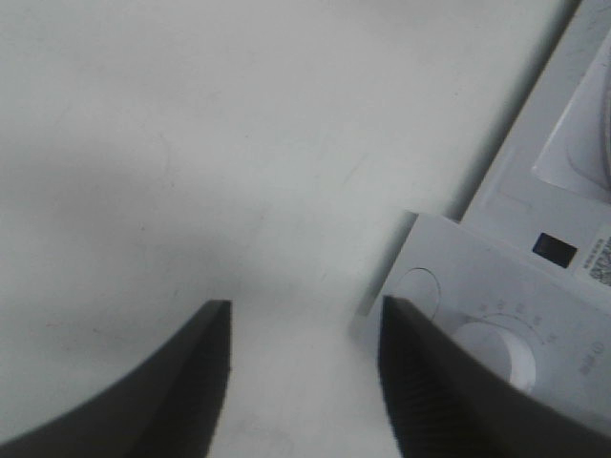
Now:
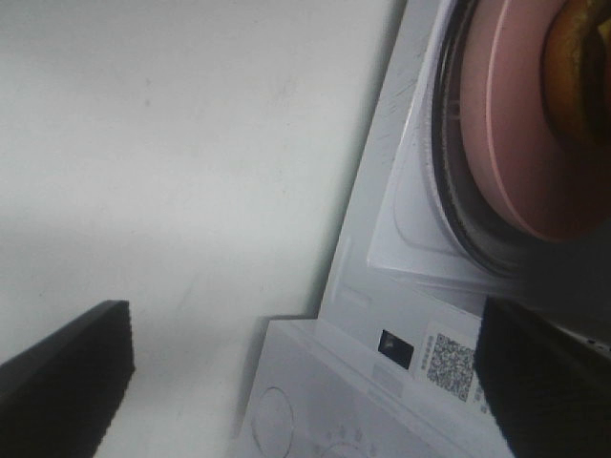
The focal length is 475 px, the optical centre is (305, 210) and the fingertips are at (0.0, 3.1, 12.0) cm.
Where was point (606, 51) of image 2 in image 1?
out of view
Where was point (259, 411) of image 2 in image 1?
[397, 289]
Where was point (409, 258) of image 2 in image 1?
[570, 179]
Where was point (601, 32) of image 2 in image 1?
out of view
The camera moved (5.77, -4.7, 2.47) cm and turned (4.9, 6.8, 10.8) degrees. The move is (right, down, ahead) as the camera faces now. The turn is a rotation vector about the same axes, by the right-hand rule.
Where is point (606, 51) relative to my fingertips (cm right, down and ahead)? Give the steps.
Same point in image 1: out of view, so can't triangulate
Estimated depth: about 27.9 cm
Right of the camera: about 17.5 cm
Down from the camera: about -9.3 cm
From the fingertips = (right, down, depth) - fingertips = (17.5, -9.3, 27.9) - (0.0, 3.1, 12.0) = (17.5, -12.4, 15.9) cm
Between the fingers? no
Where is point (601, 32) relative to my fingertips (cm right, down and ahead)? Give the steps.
Same point in image 1: out of view, so can't triangulate
Estimated depth: about 27.5 cm
Right of the camera: about 16.9 cm
Down from the camera: about -10.2 cm
From the fingertips = (right, down, depth) - fingertips = (16.9, -10.2, 27.5) - (0.0, 3.1, 12.0) = (16.9, -13.3, 15.5) cm
Between the fingers? no
